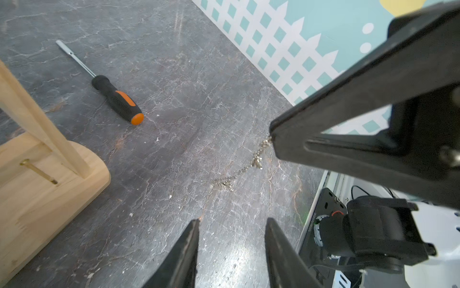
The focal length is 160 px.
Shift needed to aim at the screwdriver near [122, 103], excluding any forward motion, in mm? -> Left: 175 millimetres and up: 20 millimetres
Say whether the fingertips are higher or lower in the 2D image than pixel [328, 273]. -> Higher
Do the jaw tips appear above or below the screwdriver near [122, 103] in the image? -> Below
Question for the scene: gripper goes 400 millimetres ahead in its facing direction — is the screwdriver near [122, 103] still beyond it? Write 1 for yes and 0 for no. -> 0
